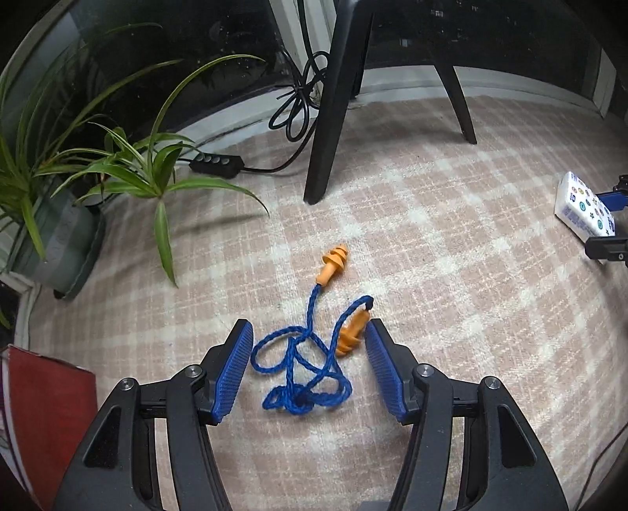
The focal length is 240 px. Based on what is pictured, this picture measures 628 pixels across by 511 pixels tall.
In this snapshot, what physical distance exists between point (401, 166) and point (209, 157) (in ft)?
0.614

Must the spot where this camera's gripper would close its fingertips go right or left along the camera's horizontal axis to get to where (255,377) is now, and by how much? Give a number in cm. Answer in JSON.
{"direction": "left", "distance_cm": 3.1}

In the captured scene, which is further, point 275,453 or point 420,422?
point 275,453

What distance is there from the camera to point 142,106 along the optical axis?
0.200 meters

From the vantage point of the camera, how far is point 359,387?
0.372ft

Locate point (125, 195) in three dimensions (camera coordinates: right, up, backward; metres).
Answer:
(-0.267, 0.096, -0.265)

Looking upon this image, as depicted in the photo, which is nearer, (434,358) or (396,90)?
(434,358)

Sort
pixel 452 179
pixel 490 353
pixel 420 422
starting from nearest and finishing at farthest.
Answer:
pixel 420 422, pixel 490 353, pixel 452 179

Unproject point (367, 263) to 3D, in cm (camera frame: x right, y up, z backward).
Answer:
(3.5, -0.1, -14.4)

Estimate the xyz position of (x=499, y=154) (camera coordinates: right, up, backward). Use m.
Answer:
(0.182, 0.103, -0.162)

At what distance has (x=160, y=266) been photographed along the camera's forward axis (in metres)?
0.182

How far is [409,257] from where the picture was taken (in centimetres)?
14.0

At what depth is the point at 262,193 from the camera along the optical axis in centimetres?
19.1

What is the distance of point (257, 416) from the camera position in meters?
0.116

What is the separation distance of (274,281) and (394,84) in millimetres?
280

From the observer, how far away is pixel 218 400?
6.5 centimetres

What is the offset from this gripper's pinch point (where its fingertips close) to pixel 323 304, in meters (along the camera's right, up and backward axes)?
(0.008, 0.010, -0.008)

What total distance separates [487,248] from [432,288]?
0.172 ft

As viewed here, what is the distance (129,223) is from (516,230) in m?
0.382

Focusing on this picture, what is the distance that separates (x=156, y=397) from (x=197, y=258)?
0.129m

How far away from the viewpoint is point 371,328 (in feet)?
0.349

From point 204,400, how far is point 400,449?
0.101 metres

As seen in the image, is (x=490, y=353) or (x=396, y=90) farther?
(x=396, y=90)

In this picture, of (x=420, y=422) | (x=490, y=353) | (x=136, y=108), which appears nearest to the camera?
(x=420, y=422)

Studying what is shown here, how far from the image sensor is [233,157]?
8.38 inches

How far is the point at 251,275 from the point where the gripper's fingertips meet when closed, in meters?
0.055

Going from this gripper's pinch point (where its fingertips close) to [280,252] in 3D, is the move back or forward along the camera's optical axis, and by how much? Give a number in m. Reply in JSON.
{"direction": "forward", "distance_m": 0.031}
